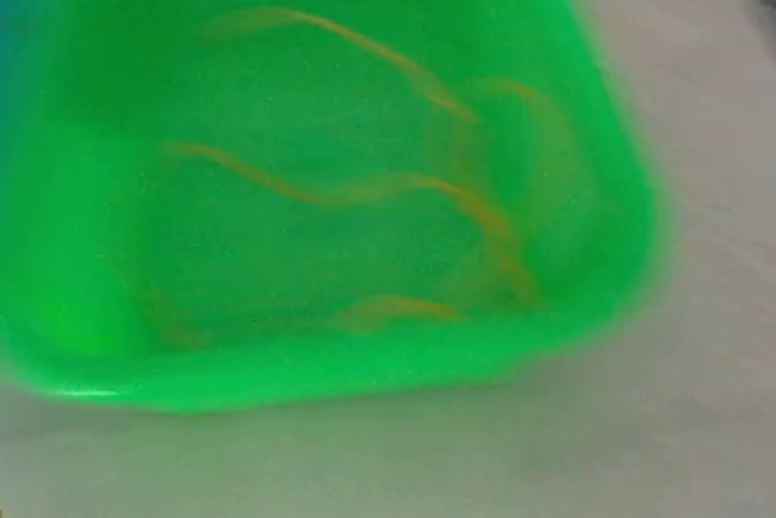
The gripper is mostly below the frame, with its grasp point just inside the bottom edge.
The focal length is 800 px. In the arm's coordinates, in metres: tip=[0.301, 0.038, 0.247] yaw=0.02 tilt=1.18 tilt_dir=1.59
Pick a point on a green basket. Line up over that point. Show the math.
Green basket: pixel (318, 154)
Spot straight below the gripper: below the picture
Offset right in the picture ≈ -0.037 m
Offset up in the picture ≈ 0.277 m
Picture right, in the arm's axes = (cos(yaw), sin(yaw)) = (cos(0.02), sin(0.02)) = (1.000, 0.020)
Picture up, in the arm's axes = (-sin(yaw), cos(yaw)) = (-0.020, 1.000)
Move = offset right · picture right + offset up · picture up = -0.037 · (1.000, 0.020) + 0.277 · (-0.020, 1.000) = (-0.043, 0.276) m
New position = tip + move = (0.301, 0.038) + (-0.043, 0.276) = (0.258, 0.314) m
Distance to move = √((-0.043)² + 0.276²) = 0.279 m
Lined up already (within 0.02 m)? 0.279 ≥ 0.02, so no
